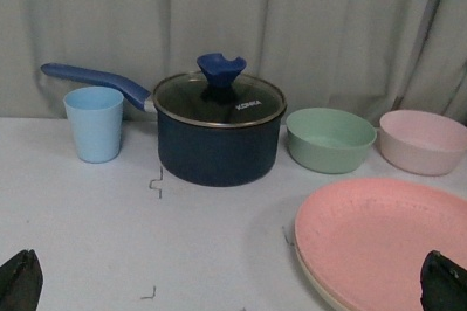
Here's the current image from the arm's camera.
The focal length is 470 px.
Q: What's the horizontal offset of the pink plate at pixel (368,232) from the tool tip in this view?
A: Right by 19.4 centimetres
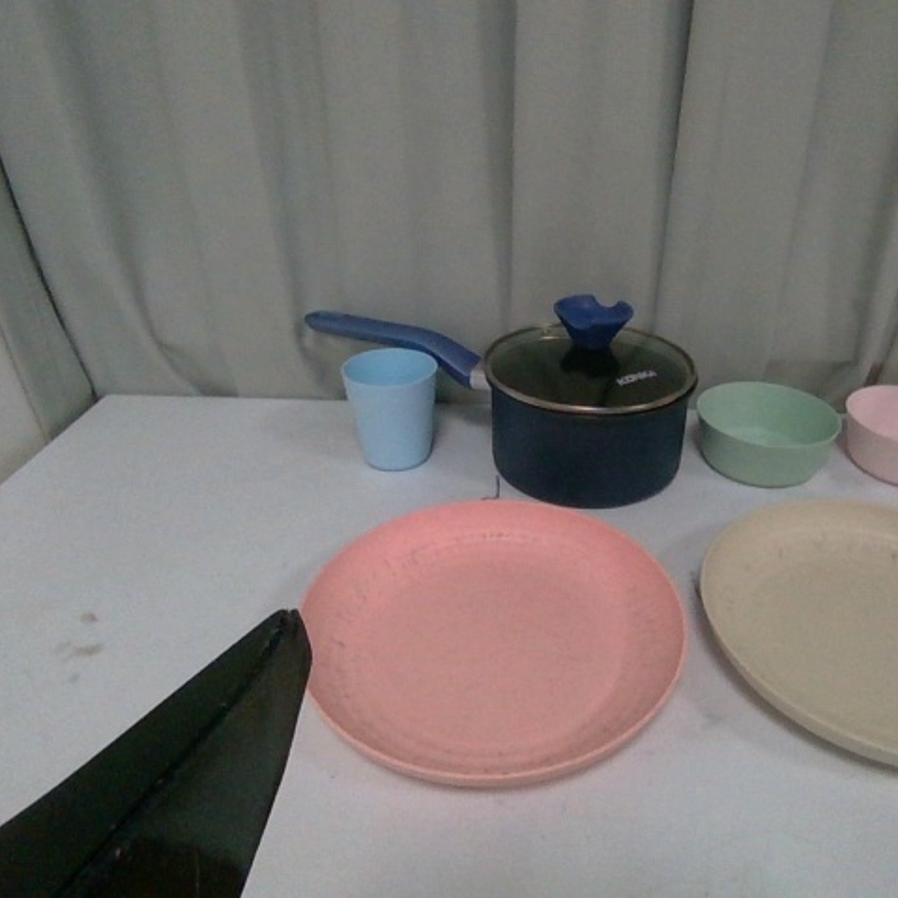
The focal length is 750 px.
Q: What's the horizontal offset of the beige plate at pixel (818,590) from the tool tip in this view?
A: Right by 18.3 centimetres
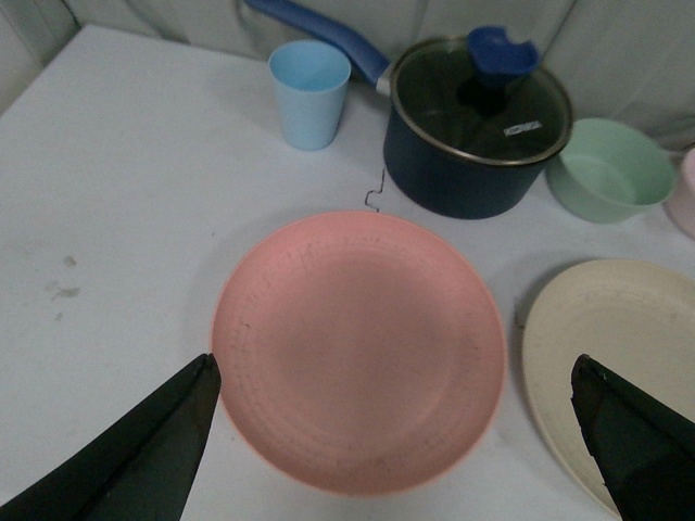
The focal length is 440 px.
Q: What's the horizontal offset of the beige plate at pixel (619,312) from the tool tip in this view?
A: Right by 23.5 centimetres
